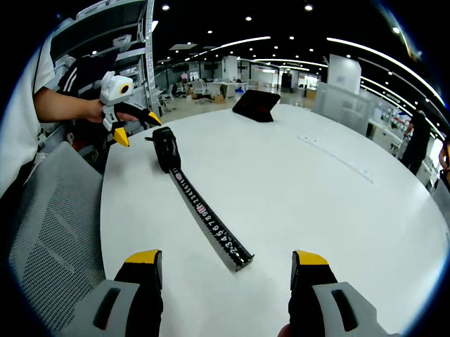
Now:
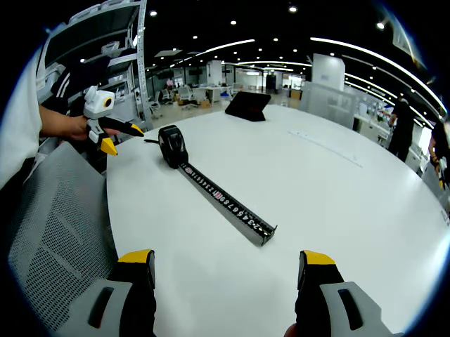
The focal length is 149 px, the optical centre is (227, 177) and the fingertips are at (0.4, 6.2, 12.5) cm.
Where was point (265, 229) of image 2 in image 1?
[242, 255]
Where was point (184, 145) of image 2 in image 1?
[177, 149]
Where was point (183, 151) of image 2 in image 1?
[175, 155]
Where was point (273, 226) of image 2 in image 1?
[251, 253]
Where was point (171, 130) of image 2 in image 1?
[163, 132]
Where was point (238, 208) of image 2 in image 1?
[218, 227]
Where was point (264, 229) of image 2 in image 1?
[241, 255]
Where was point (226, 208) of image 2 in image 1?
[206, 224]
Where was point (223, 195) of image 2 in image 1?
[206, 209]
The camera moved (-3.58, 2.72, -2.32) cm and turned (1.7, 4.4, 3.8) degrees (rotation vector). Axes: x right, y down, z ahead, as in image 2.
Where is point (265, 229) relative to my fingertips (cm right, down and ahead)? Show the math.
Match in image 1: (242, 255)
Lens distortion: too large to triangulate
Estimated depth ~ 17.3 cm
Right of the camera ~ 4.7 cm
Down from the camera ~ 6.5 cm
From the fingertips = (right, down, depth) - fingertips = (4.7, 6.5, 17.3) - (0.4, 6.2, 12.5) = (4.3, 0.3, 4.8) cm
If I closed now, would that point be between the fingertips? no
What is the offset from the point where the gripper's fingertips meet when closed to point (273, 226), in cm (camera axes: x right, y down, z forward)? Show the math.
Match in image 1: (251, 253)
Lens distortion: too large to triangulate
Estimated depth ~ 19.1 cm
Right of the camera ~ 6.4 cm
Down from the camera ~ 6.7 cm
From the fingertips = (right, down, depth) - fingertips = (6.4, 6.7, 19.1) - (0.4, 6.2, 12.5) = (6.0, 0.5, 6.6) cm
If I closed now, would that point be between the fingertips? no
